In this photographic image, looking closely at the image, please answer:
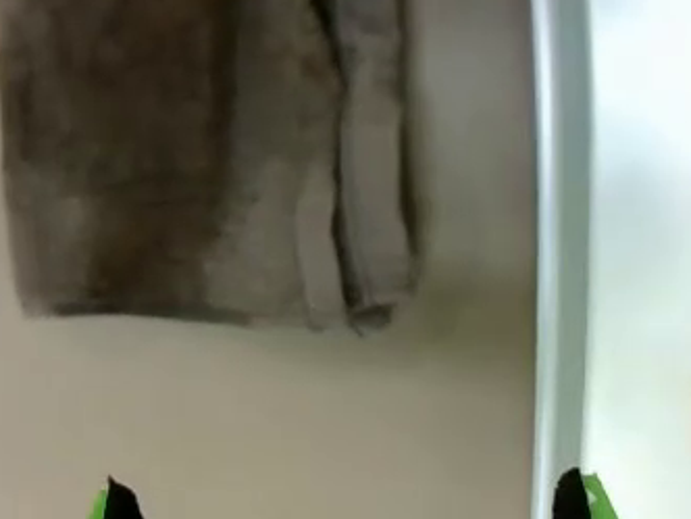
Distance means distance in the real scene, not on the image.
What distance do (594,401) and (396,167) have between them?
10.8 centimetres

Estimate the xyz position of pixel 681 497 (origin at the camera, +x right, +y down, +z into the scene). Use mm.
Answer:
(127, 88, 257)

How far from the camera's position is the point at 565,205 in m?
0.22

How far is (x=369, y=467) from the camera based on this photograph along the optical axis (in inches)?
11.54

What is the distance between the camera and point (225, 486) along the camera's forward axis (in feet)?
1.03

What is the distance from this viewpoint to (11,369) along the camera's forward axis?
1.090 feet

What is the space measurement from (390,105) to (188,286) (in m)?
0.11

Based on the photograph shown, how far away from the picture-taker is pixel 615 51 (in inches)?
8.90

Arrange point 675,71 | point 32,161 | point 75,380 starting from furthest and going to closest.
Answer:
point 75,380
point 32,161
point 675,71

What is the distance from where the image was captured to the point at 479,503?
0.28 metres

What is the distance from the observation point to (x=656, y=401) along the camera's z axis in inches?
9.88

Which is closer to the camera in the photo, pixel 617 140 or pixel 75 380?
pixel 617 140

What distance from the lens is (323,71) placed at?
9.12 inches

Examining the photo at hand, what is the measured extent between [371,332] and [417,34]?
0.347ft

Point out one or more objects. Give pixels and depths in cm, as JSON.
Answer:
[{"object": "cloth", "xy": [200, 90], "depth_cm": 25.9}]

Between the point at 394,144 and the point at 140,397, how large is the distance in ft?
0.53

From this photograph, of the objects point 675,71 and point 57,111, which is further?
point 57,111

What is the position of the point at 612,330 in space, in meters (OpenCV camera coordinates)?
(0.091, 0.024, 0.249)
